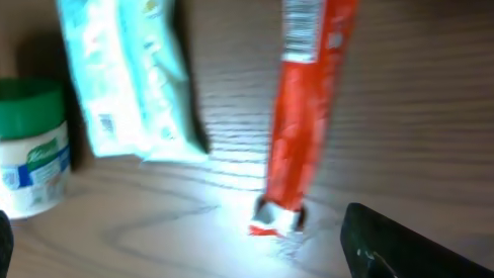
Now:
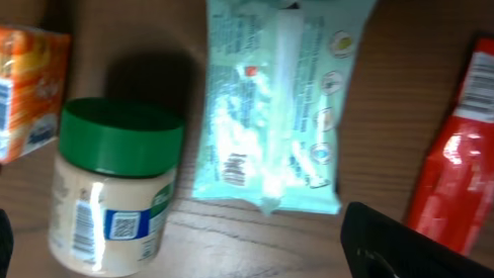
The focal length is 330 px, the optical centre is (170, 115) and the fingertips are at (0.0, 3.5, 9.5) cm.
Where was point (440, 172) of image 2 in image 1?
[282, 115]
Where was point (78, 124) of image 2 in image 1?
out of view
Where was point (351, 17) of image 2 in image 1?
out of view
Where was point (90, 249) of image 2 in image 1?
out of view
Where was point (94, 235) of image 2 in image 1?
out of view
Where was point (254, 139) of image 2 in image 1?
[112, 99]
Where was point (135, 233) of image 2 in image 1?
[17, 183]
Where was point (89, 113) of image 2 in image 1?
out of view
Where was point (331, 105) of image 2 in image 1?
[157, 63]
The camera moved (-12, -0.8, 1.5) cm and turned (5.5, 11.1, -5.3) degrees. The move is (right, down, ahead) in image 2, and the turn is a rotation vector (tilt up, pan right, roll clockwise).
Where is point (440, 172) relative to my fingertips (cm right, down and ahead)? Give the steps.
Match in image 1: (282, 115)
Lens distortion: small
With the camera's turn undone = (282, 115) rotated by (-5.5, -11.1, 5.3) degrees = (213, 153)
Disparity in x = 213 - 440 = -227 px
Pixels from centre = 213 - 170 = 43 px
Depth = (focal length × move right - pixels from centre × move ahead) / disparity = (330 × (-12) - 43 × 1.5) / (-227) = (-3960 - 64.5) / (-227) = -4024.5 / (-227) = 17.7 cm
Right of the camera ≈ 14.7 cm
Down from the camera ≈ 3.1 cm
From the fingertips = (right, down, depth) - fingertips = (14.7, 3.1, 17.7) - (0.0, 3.5, 9.5) = (14.7, -0.4, 8.2) cm
Would closing now pinch that exact spot? no
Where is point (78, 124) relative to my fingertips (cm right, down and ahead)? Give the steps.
Match in image 1: out of view, so can't triangulate
Estimated depth ≈ 15.5 cm
Right of the camera = (x - centre x) × depth / focal length = (78 - 170) × 15.5 / 330 = -4.3 cm
Down from the camera = (y - centre y) × depth / focal length = (124 - 115) × 15.5 / 330 = 0.4 cm
From the fingertips = (right, down, depth) - fingertips = (-4.3, 0.4, 15.5) - (0.0, 3.5, 9.5) = (-4.3, -3.1, 6.0) cm
Would closing now pinch that exact spot? no
